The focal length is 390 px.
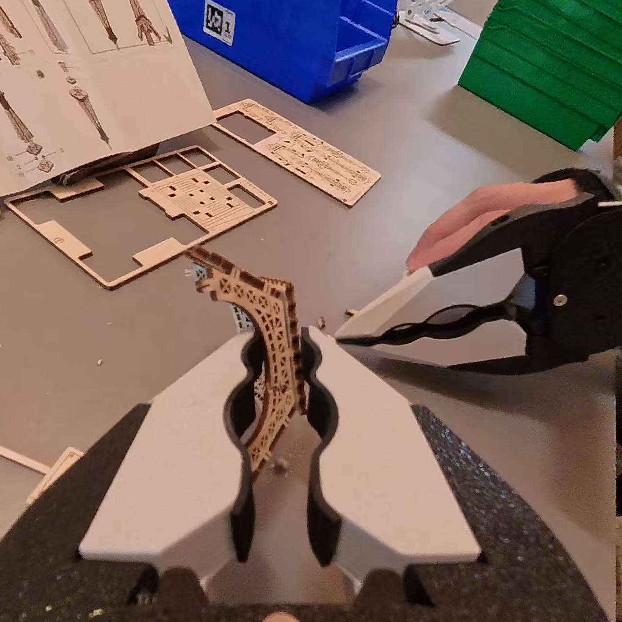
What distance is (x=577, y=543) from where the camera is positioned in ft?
0.67

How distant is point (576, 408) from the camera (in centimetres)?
28.5

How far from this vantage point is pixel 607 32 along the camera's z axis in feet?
2.40

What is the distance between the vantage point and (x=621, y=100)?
0.76m

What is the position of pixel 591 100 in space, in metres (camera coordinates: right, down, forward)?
(0.473, -0.343, 0.775)

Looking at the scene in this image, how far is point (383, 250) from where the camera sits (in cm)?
34.4

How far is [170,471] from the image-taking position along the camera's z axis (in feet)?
0.23

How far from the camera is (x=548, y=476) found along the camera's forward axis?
9.10 inches

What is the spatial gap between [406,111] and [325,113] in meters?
0.17

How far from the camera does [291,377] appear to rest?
12.9cm

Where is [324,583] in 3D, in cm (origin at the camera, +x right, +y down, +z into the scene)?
(0.5, 11.5, 14.7)

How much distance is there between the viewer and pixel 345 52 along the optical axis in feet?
1.66

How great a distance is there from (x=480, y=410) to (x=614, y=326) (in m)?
0.08

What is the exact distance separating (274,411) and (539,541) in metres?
0.08

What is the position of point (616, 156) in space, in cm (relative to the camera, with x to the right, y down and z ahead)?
(199.5, -96.2, 294.8)

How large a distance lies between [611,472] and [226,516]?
28.8 cm

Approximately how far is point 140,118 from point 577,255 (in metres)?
0.29
